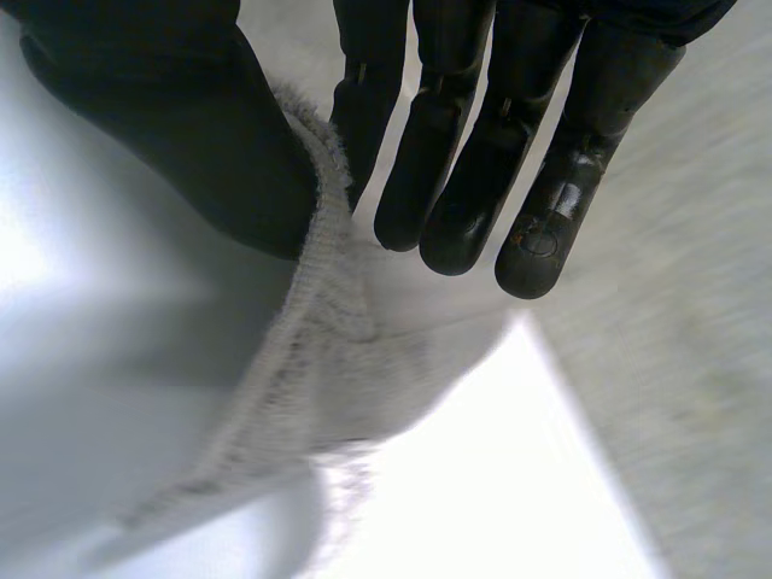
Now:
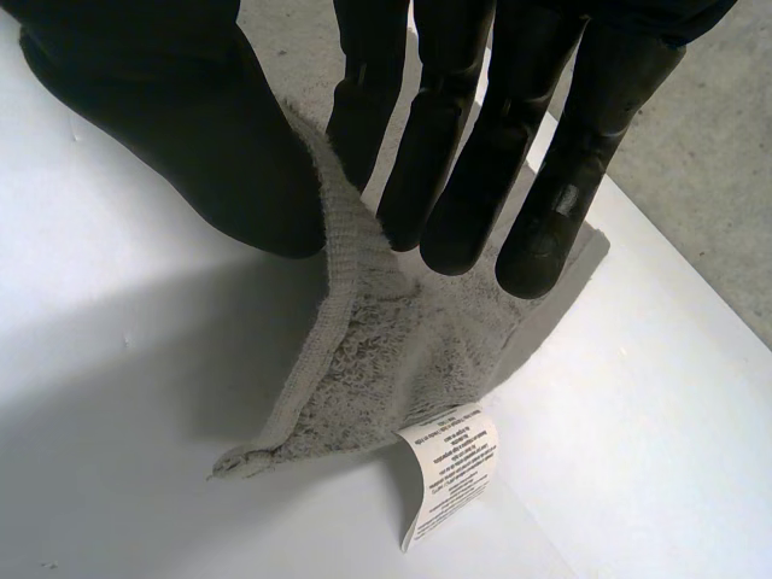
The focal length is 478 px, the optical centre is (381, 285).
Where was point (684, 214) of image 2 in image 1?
[589, 386]
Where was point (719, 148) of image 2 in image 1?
[632, 332]
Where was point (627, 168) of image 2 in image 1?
[545, 324]
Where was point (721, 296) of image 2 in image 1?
[609, 481]
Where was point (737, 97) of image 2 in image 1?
[655, 288]
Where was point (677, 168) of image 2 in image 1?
[590, 338]
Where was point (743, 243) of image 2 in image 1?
[638, 432]
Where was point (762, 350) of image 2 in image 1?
[637, 552]
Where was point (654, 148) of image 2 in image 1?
[573, 313]
